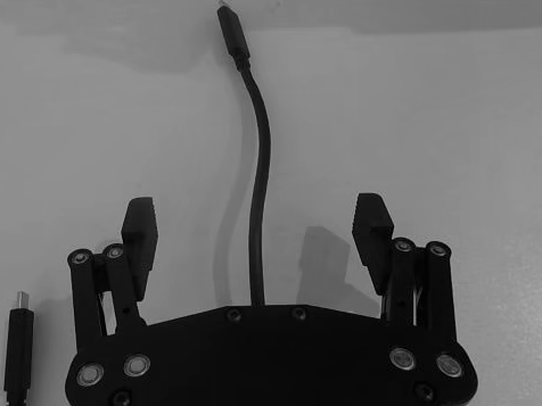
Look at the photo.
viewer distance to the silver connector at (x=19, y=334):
18 centimetres.
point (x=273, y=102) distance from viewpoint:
23 centimetres.
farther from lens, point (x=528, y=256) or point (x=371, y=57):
Point (x=371, y=57).
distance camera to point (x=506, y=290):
18 centimetres.
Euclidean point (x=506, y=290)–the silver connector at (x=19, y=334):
20 centimetres.
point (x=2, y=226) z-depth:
22 centimetres.
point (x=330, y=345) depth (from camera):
11 centimetres.
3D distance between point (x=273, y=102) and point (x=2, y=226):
15 centimetres.
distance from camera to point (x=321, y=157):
22 centimetres.
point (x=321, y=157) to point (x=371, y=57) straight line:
7 centimetres.
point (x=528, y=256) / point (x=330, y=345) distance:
12 centimetres.
